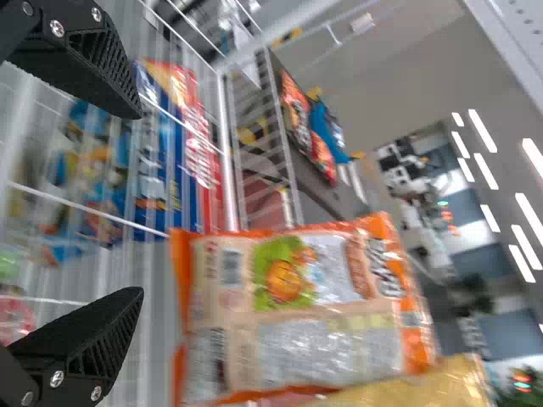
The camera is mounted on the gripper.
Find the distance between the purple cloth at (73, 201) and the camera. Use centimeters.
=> There isn't a purple cloth in this view.
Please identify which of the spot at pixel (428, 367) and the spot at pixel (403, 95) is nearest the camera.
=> That's the spot at pixel (428, 367).
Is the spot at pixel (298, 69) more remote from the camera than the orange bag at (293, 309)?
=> yes
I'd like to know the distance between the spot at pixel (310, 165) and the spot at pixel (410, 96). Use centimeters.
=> Approximately 104 centimeters.
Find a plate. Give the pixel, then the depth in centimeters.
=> No plate in view, so I can't say.
